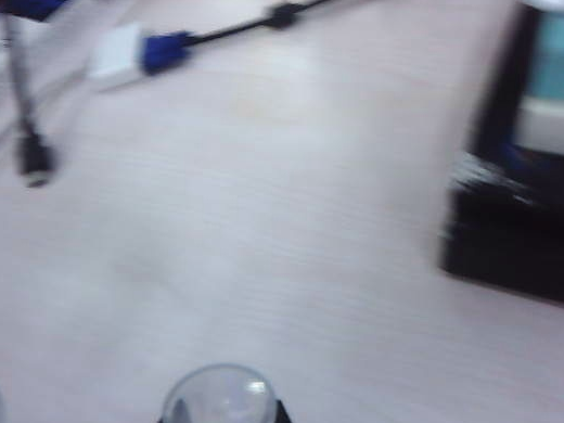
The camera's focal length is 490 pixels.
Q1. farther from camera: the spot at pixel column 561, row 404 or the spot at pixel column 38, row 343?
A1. the spot at pixel column 38, row 343

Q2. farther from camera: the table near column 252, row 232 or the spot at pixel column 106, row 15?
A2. the spot at pixel column 106, row 15

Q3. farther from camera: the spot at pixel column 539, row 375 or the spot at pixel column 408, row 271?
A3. the spot at pixel column 408, row 271

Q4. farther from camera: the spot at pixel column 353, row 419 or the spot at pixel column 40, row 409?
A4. the spot at pixel column 40, row 409

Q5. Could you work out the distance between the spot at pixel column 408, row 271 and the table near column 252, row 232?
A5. 8.5 centimeters

